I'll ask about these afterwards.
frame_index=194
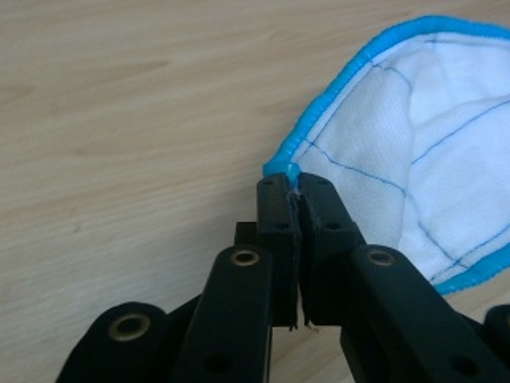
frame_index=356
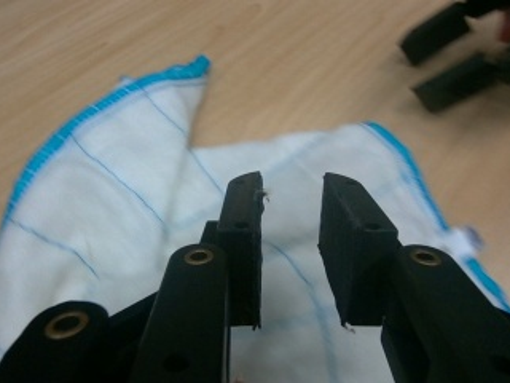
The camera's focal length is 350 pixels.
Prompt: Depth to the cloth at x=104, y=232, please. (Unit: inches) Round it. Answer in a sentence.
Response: It's roughly 7 inches from the lens.

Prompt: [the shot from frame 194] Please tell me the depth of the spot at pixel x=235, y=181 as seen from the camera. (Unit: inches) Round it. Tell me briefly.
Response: 6 inches or so.

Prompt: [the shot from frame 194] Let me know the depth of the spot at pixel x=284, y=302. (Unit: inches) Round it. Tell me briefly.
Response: Maybe 3 inches.

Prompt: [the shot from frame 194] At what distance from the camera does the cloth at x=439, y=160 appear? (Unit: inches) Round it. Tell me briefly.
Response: Maybe 6 inches.

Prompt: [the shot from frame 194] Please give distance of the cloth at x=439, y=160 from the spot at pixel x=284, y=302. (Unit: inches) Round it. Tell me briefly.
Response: Roughly 4 inches in a straight line.

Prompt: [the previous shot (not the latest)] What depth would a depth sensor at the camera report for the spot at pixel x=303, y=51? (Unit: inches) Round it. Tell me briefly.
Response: 8 inches, roughly.

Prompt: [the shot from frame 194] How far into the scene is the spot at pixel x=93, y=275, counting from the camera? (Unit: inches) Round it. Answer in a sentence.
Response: I'd estimate 5 inches.

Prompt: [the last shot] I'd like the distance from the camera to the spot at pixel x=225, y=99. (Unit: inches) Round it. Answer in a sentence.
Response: The spot at pixel x=225, y=99 sits about 9 inches away.

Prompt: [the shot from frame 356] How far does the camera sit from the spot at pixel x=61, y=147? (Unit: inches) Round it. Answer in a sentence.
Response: I'd say 8 inches.

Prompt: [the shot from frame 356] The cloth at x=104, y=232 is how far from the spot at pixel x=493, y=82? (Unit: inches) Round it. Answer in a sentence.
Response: It comes to 9 inches.

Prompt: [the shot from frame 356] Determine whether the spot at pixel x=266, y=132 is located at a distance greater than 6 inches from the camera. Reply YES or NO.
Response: YES.

